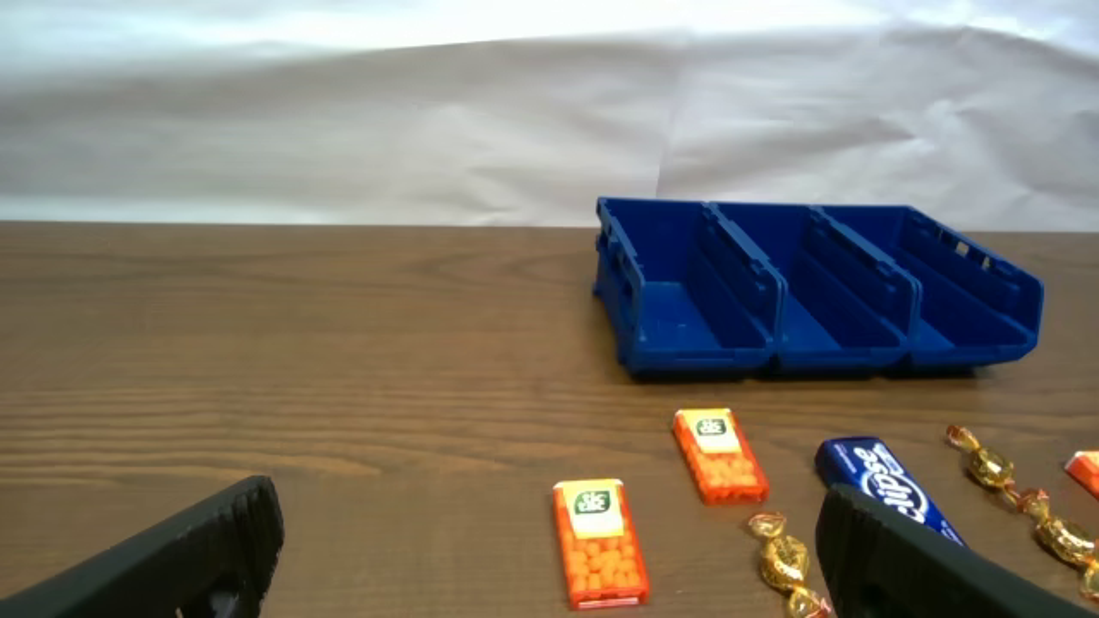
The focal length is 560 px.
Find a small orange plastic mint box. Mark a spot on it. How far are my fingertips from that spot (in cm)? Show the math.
Where the fingertips would meet: pixel (539, 516), depth ≈ 9.6 cm
Small orange plastic mint box: pixel (605, 565), depth ≈ 26.2 cm
Forward = object depth − fingertip depth = 26.2 − 9.6 = 16.6 cm
Right of the fingertips ≈ 3.2 cm
Down from the fingertips ≈ 8.5 cm
Straight-line distance = √(forward² + right² + down²) = √(16.6² + 3.2² + 8.5²) = 18.9 cm
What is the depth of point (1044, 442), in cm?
36.8
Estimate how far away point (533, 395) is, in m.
0.380
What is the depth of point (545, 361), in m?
0.415
